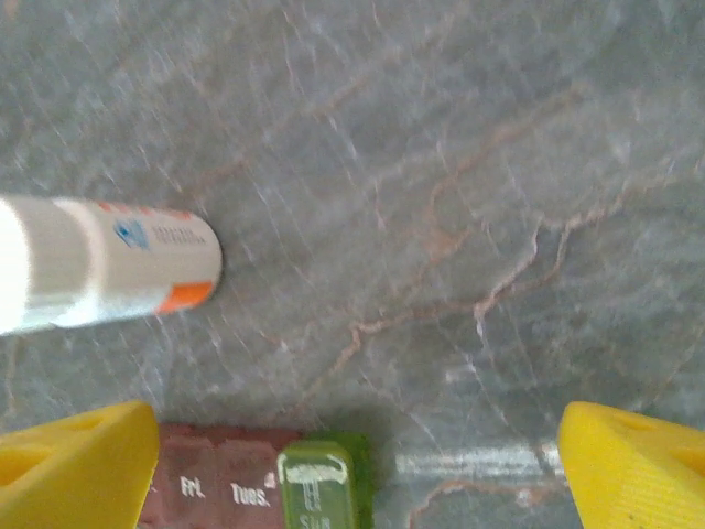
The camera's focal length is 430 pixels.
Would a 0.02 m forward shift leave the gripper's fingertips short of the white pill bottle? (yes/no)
Yes.
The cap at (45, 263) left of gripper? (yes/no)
Yes.
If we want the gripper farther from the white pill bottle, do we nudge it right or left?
right
